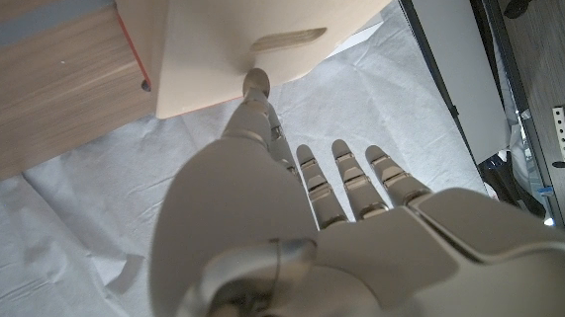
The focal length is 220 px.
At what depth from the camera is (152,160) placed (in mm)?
467

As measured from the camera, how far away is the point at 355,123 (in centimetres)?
48.6

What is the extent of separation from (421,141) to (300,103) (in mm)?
289

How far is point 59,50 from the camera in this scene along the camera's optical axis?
8.27 inches

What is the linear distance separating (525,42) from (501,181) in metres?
0.636

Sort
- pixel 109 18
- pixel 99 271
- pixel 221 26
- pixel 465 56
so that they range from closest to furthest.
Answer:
pixel 221 26 → pixel 109 18 → pixel 99 271 → pixel 465 56

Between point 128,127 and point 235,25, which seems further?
point 128,127

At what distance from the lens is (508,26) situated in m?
1.039

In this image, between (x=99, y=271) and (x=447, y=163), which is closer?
(x=99, y=271)

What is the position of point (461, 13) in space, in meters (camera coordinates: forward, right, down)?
(1.009, 0.819, -0.608)

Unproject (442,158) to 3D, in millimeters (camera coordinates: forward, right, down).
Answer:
(498, 372, 1)

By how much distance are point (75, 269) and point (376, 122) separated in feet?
2.226

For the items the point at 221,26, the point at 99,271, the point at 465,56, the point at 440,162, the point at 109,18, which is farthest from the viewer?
the point at 465,56

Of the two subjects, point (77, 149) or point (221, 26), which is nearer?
point (221, 26)

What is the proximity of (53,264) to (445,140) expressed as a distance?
2.808 feet

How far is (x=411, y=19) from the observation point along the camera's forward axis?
0.489 m

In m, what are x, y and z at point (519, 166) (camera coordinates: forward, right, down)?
(1.127, 1.262, 0.040)

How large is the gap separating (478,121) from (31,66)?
1459mm

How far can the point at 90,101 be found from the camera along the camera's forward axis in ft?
1.003

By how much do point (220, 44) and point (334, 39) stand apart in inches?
3.91

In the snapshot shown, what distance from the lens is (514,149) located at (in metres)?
1.114

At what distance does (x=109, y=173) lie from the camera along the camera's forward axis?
1.456ft

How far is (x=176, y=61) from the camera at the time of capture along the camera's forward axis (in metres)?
0.106
